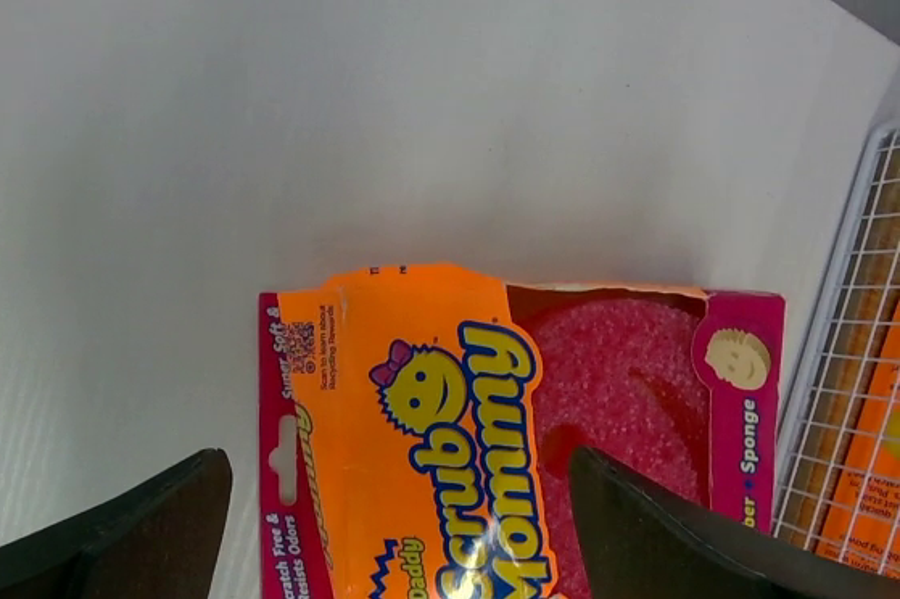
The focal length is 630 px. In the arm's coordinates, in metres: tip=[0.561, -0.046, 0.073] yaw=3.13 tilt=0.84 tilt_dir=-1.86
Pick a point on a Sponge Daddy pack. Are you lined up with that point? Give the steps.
Sponge Daddy pack: at (422, 390)
Going straight down, the gripper lands at: (386, 457)
Gap right in the picture ≈ 0.010 m
Gap up in the picture ≈ 0.016 m
Picture right, in the arm's axes = (cos(yaw), sin(yaw)) = (cos(3.13), sin(3.13)) = (-1.000, 0.012)
Picture up, in the arm's axes = (-sin(yaw), cos(yaw)) = (-0.012, -1.000)
Move = gap right * picture right + gap up * picture up = 0.010 * (-1.000, 0.012) + 0.016 * (-0.012, -1.000) = (-0.010, -0.016) m
New position = tip + move = (0.561, -0.046) + (-0.010, -0.016) = (0.551, -0.062) m
Length of the move = sqrt((-0.010)^2 + (-0.016)^2) = 0.019 m
Lined up (within 0.02 m)? 0.019 < 0.02, so yes
